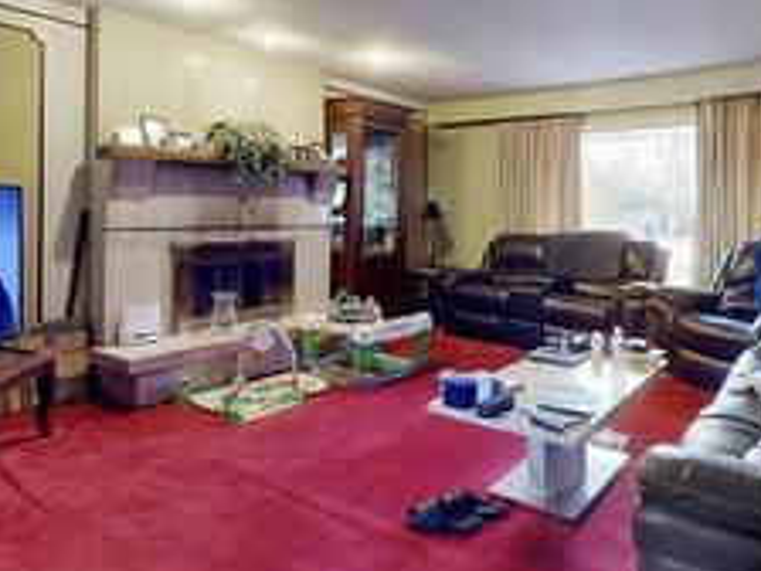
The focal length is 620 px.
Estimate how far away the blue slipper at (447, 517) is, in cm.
220.1
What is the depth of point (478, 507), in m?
2.299
